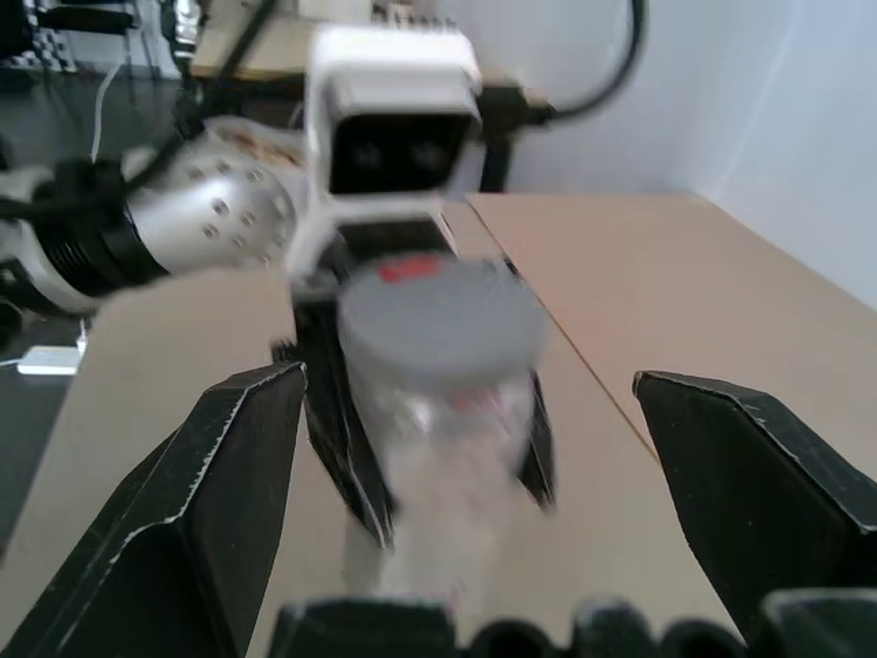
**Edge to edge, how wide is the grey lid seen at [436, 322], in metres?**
0.049

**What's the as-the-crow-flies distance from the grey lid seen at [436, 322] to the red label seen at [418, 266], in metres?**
0.025

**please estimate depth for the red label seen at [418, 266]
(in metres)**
0.146

